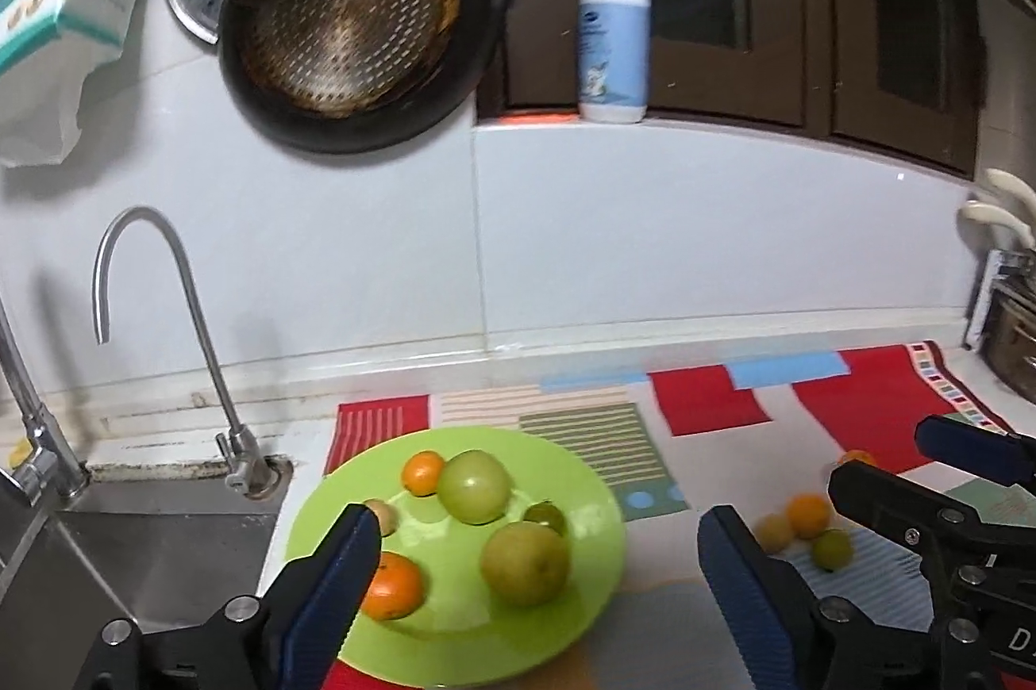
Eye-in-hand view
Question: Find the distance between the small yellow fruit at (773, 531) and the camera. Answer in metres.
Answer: Its depth is about 0.284 metres.

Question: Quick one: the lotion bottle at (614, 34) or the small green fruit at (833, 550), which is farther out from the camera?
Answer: The lotion bottle is further away.

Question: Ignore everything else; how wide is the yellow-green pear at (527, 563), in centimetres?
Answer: Roughly 5.0 centimetres.

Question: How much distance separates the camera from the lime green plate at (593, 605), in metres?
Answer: The lime green plate at (593, 605) sits about 0.249 metres away.

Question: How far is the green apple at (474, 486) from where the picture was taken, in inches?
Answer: 11.9 inches, roughly.

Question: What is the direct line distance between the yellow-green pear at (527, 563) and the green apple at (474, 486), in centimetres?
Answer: It comes to 7.3 centimetres.

